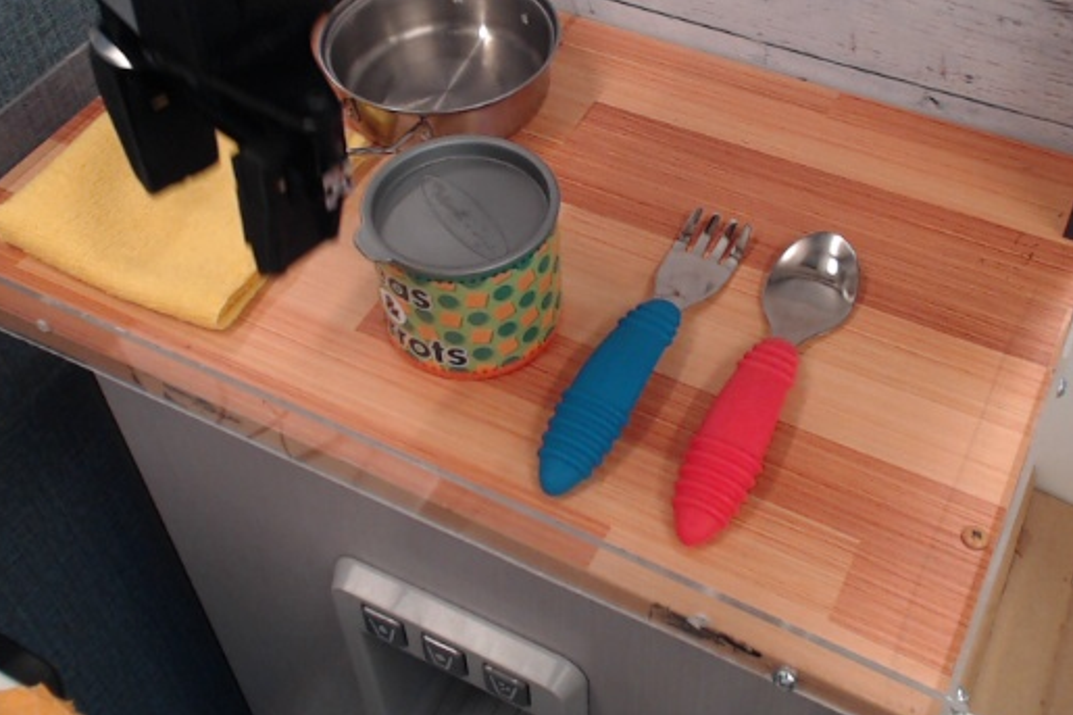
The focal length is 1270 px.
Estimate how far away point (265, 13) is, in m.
0.342
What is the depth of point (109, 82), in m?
0.368
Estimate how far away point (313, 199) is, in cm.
36.4
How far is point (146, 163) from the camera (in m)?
0.389
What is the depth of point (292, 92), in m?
0.327
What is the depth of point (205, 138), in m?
0.403
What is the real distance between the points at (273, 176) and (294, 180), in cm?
0.8
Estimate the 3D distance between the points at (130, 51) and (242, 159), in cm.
6.3
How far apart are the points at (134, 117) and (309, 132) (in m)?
0.079
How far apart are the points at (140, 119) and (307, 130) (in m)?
0.079
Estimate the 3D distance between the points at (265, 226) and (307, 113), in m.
0.043
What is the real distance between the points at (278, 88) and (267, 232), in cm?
4.4
